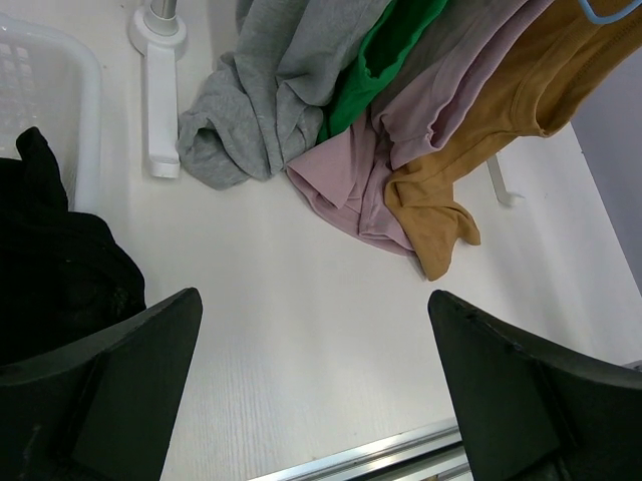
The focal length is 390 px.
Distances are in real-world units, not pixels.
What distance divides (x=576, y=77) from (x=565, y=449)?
1.244 ft

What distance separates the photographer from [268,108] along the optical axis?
1.445ft

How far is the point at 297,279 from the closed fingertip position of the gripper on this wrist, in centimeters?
28.1

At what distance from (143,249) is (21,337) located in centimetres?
13.7

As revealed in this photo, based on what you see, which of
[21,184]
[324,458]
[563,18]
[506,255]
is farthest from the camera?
[506,255]

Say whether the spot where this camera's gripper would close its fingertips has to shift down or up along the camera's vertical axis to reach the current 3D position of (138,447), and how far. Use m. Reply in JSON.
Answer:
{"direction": "down", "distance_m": 0.031}

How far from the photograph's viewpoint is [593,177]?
33.40 inches

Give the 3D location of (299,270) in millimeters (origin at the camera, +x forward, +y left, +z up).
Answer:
(433, 25, -29)

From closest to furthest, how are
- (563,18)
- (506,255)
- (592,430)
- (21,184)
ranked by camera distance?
(592,430), (21,184), (563,18), (506,255)

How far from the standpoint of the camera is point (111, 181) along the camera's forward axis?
377 millimetres

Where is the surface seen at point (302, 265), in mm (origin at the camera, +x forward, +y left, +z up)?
(436, 22, -23)

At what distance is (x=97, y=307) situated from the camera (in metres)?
0.25

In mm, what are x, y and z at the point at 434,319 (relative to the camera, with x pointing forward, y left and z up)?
(142, -41, -27)

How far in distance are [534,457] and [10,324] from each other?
296 millimetres

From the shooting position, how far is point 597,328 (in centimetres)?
62.6

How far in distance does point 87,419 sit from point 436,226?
48.4 cm

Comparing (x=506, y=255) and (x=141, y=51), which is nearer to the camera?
(x=141, y=51)

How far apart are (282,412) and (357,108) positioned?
0.31 meters

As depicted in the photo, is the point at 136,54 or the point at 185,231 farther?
the point at 136,54

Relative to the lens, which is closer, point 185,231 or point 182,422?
point 182,422

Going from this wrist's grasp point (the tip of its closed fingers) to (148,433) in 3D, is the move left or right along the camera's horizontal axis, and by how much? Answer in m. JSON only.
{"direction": "left", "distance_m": 0.044}

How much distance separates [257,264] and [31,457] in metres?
0.35

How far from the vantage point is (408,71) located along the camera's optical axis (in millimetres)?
390

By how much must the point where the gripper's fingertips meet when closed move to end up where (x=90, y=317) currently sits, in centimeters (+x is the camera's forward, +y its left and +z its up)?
(9.5, 14.4, -2.7)

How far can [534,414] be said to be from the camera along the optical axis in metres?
0.08

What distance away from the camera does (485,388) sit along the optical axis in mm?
99

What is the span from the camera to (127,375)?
0.297 ft
